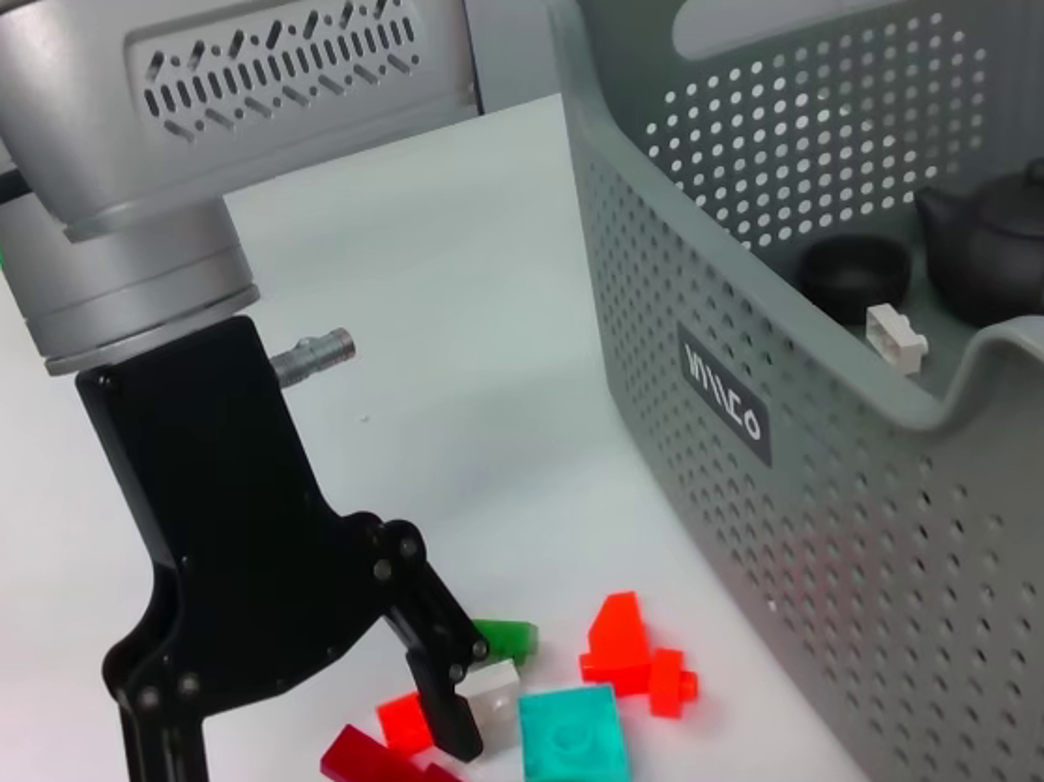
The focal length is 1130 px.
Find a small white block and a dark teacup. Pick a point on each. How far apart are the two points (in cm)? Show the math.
Small white block: at (895, 337), depth ~ 47.6 cm
Dark teacup: at (848, 270), depth ~ 51.5 cm
Offset across the image ~ 3.1 cm
Depth offset = 51.5 - 47.6 = 3.9 cm
Straight-line distance = sqrt(offset across the image**2 + depth offset**2) = sqrt(3.1**2 + 3.9**2) = 5.0 cm
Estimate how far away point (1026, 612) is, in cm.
22.7
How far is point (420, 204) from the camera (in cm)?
69.3
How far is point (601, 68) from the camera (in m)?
0.452
